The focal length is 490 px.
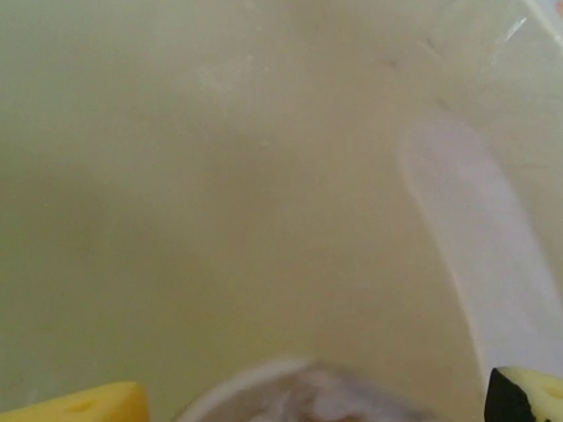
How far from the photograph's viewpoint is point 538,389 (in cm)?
7.6

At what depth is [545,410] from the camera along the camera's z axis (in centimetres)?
6.9

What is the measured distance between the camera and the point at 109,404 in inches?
3.26

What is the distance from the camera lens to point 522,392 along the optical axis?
7.5 cm

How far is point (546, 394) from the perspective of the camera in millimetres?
74

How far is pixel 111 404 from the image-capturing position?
3.28 inches
